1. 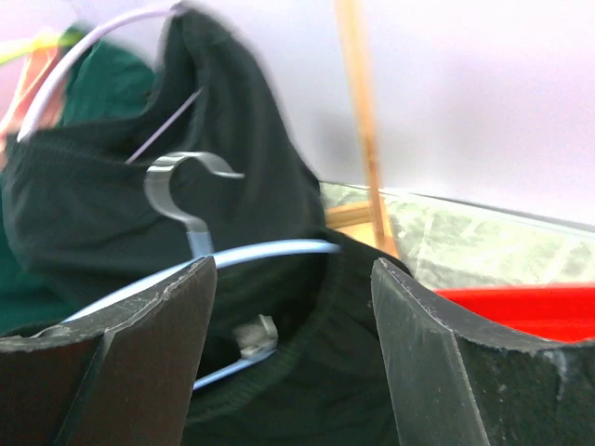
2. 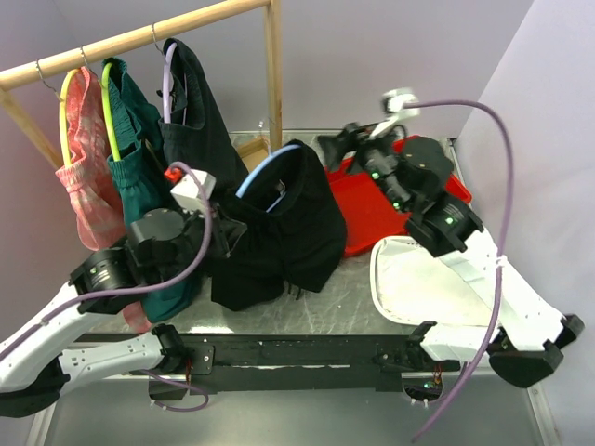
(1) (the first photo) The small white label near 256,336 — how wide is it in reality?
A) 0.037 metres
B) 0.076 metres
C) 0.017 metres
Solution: A)
